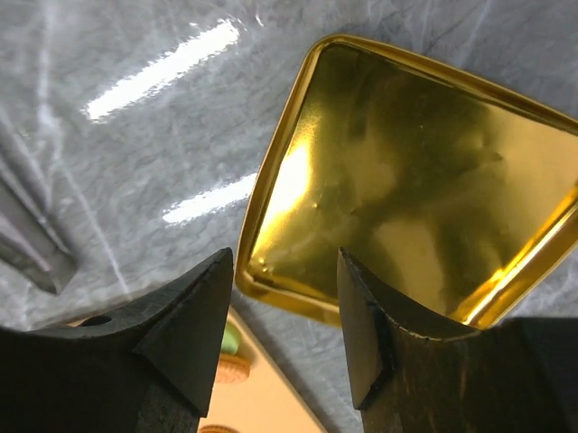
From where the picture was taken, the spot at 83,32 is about 17.6 cm away.
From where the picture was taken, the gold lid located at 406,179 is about 20.2 cm away.
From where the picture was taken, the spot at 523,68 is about 16.6 cm away.
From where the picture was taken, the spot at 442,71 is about 16.8 cm away.
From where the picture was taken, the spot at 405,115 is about 18.3 cm away.
